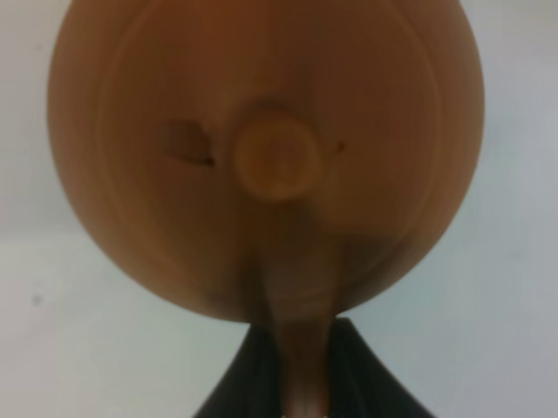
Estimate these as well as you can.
Prompt: Find the distance between the spot at pixel 330,360 and the camera. I need it in centimetres.
Response: 10.3

Prompt: Check whether the distance from the camera to the spot at pixel 338,394 exceeds 7.5 cm. Answer yes or no.
Response: yes

Prompt: Calculate the distance from the spot at pixel 338,394 to the spot at pixel 330,360. I need it in centimetres.
Response: 0.8

